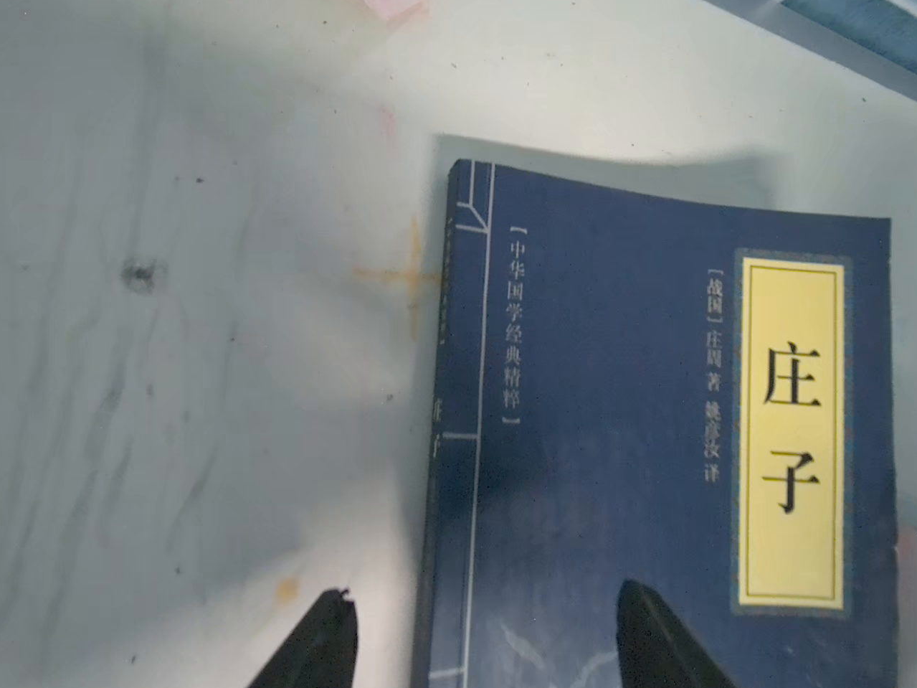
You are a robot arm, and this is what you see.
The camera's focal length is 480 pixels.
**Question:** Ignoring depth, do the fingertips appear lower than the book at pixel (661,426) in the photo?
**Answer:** yes

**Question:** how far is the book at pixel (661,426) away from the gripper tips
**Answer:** 6.4 centimetres

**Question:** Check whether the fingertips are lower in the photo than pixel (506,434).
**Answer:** yes

